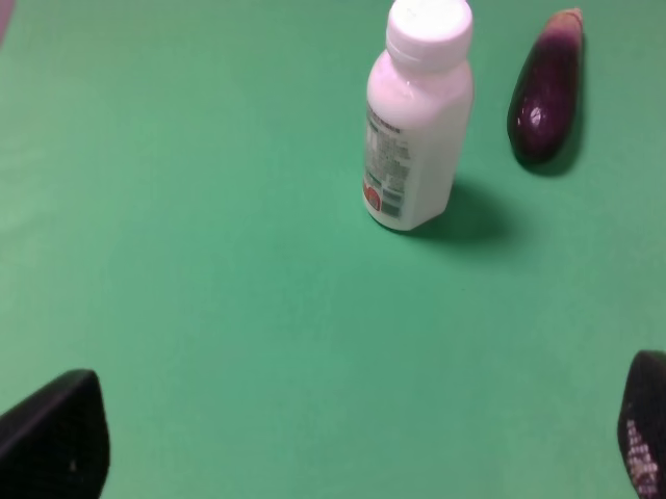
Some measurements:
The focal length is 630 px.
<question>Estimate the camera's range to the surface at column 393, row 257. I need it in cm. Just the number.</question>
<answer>40.4</answer>
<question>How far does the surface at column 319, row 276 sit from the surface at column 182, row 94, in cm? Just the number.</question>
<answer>18.9</answer>
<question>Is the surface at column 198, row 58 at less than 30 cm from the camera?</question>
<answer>no</answer>
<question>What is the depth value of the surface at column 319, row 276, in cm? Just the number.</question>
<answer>39.8</answer>
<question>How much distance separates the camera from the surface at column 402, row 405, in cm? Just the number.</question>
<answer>35.5</answer>
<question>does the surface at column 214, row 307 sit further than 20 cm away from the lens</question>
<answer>yes</answer>
